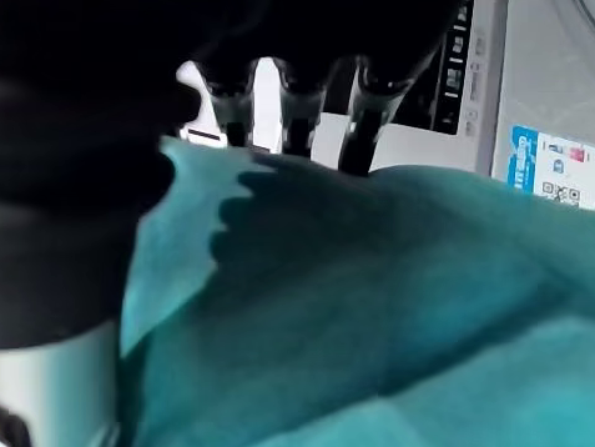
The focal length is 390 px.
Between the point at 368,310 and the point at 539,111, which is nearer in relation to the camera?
the point at 368,310

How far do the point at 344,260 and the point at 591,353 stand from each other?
0.08 metres

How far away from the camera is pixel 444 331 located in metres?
0.12

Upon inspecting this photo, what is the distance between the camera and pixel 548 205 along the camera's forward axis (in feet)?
0.50

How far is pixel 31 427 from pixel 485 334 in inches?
4.59

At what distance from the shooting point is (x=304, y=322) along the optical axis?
0.355 ft

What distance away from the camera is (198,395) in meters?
0.09

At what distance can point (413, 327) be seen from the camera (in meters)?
0.11

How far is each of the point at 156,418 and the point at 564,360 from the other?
0.12 meters

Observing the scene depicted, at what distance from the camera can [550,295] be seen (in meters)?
0.13

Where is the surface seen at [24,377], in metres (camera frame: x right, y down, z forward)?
(-0.047, 0.026, 0.064)

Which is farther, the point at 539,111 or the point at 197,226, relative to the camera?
the point at 539,111

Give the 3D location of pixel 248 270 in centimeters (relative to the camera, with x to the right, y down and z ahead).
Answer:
(-1.5, 1.4, 11.6)

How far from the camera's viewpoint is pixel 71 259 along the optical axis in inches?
2.36

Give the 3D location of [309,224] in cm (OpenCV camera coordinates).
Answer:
(0.4, 0.0, 12.7)

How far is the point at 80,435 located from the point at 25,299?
0.03 meters

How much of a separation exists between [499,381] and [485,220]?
5.7 centimetres

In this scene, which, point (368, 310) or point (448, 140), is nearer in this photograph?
point (368, 310)

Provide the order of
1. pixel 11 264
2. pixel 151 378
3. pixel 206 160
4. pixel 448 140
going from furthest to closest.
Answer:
pixel 448 140 → pixel 206 160 → pixel 151 378 → pixel 11 264

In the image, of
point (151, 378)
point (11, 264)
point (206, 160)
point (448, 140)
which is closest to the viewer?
point (11, 264)

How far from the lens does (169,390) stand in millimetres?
93

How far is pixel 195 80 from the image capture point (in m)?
0.24

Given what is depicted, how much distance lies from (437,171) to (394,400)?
8.9cm
